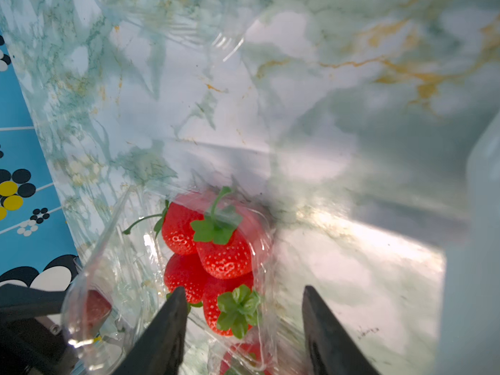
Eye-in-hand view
The strawberry seen at (230, 298): nearer than 0.03 m to the end effector's fingertips?
=> Nope
